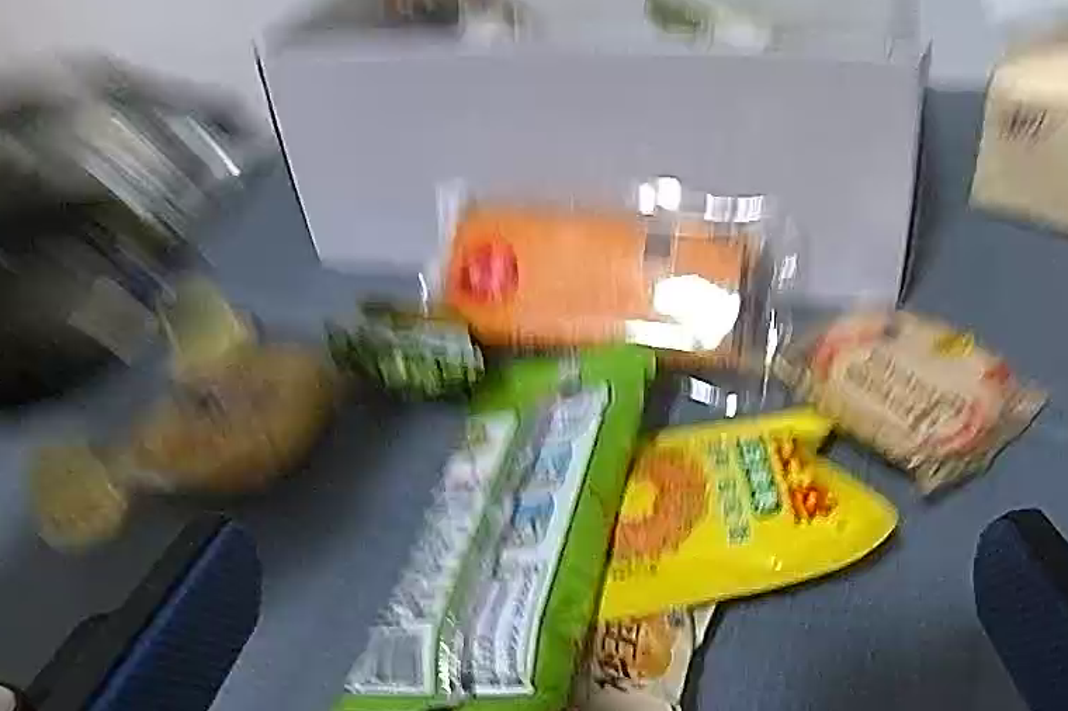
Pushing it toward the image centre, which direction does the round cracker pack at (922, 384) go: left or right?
Left

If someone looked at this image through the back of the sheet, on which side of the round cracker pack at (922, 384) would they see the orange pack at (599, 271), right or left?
Right

